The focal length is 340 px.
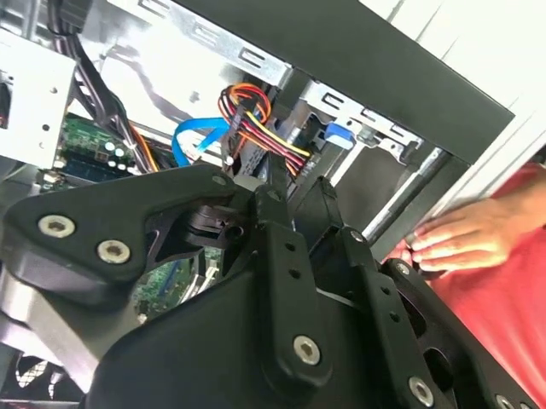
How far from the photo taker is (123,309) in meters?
0.072

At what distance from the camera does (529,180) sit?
1.667 ft

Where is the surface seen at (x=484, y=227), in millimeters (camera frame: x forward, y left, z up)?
(452, -287, -35)

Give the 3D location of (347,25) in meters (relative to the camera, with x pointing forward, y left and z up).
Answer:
(0.149, -0.034, 0.078)

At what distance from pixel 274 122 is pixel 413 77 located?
102mm

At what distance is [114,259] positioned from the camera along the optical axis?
0.225 feet

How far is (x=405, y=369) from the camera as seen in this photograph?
0.071 m

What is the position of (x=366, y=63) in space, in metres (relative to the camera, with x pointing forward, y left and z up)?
(0.161, -0.045, 0.066)

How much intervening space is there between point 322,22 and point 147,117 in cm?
23.6

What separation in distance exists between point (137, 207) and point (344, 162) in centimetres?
15.7

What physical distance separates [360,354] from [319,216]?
65 millimetres

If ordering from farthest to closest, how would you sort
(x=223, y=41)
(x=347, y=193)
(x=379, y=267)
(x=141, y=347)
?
(x=347, y=193) → (x=223, y=41) → (x=379, y=267) → (x=141, y=347)

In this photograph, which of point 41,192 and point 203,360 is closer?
point 203,360

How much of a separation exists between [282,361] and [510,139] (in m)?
0.497

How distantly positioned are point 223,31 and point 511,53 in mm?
365

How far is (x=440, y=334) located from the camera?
0.099m

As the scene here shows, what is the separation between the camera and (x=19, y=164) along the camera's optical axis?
1.032 ft

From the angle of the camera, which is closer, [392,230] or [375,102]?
[375,102]

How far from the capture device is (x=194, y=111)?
0.339m

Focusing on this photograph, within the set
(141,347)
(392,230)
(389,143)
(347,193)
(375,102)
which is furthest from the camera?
(347,193)

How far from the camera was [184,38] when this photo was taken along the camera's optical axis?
0.144 meters

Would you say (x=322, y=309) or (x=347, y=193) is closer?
(x=322, y=309)

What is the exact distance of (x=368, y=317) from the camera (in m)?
0.086
